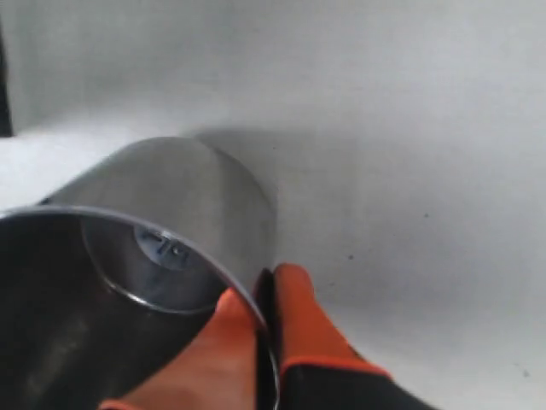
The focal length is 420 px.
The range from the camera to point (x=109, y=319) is 15.1 centimetres.
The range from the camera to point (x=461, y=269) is 15.5 centimetres.
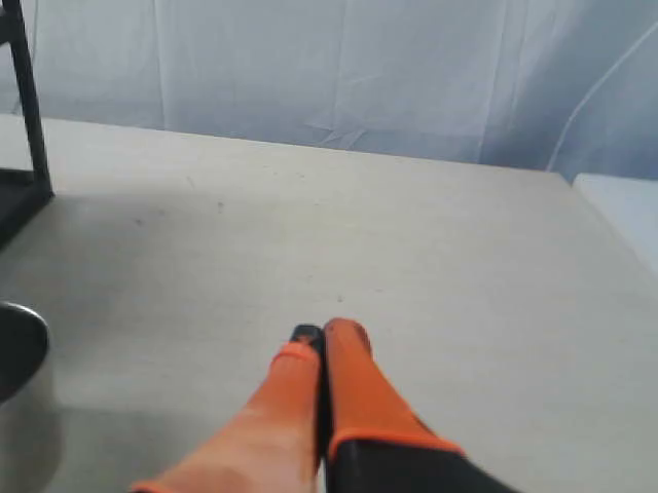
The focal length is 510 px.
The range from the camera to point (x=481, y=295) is 45.2 centimetres.
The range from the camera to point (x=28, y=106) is 45.4 centimetres.
